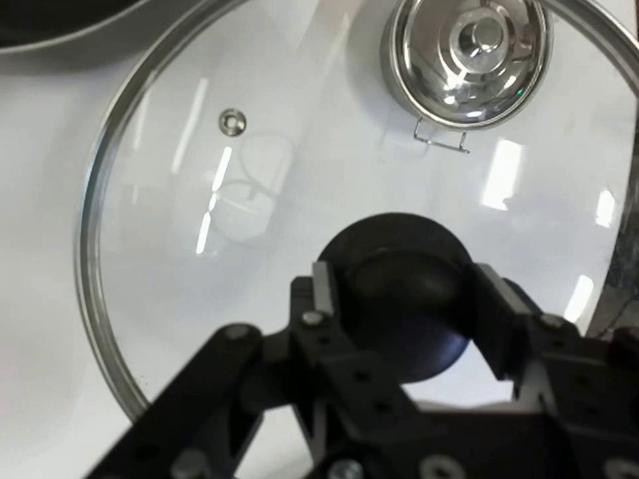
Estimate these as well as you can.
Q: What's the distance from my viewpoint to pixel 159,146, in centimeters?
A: 30.8 cm.
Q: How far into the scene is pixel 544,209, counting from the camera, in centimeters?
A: 35.9 cm.
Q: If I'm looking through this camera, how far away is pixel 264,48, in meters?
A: 0.311 m.
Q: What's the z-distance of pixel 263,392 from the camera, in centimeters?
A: 11.5 cm.
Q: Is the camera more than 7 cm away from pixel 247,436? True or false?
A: True.
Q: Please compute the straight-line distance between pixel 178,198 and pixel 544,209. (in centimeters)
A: 25.8 cm.
